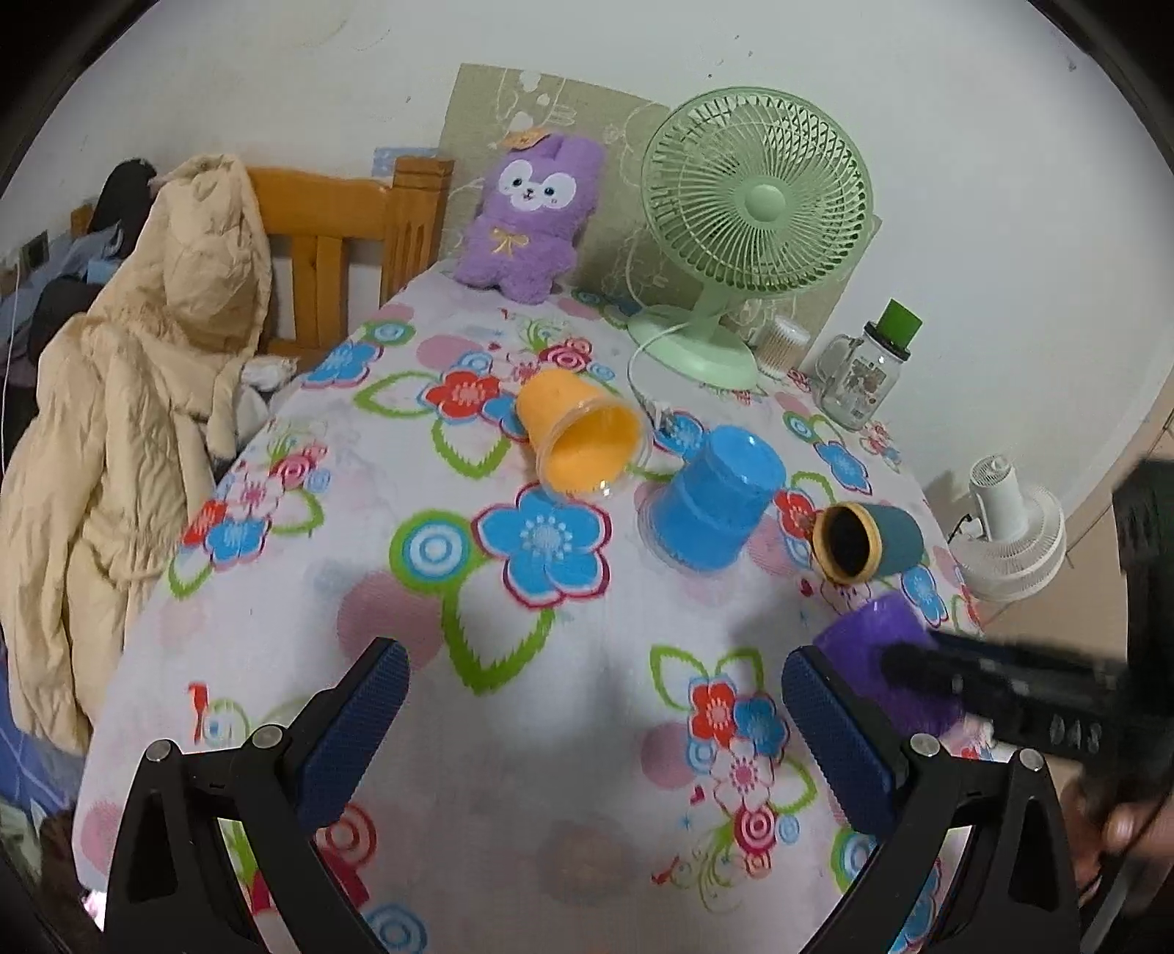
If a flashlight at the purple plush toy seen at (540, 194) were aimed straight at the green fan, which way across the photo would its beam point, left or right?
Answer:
right
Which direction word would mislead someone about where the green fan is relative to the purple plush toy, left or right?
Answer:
left
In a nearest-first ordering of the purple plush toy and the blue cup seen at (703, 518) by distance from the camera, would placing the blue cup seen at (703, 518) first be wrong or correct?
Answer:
correct
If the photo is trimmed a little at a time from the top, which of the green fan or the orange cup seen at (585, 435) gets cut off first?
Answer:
the green fan
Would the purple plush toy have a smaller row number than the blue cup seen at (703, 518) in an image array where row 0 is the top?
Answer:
yes
